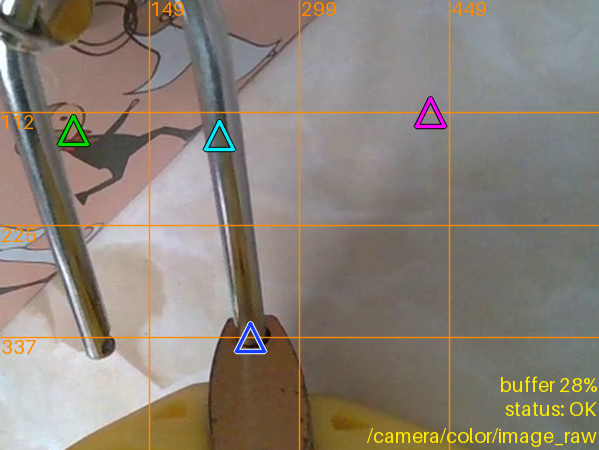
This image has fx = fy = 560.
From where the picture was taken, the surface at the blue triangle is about 3.2 in away.
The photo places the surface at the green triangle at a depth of 3.4 in.
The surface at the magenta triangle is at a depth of 3.5 in.
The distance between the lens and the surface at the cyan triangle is 2.7 in.
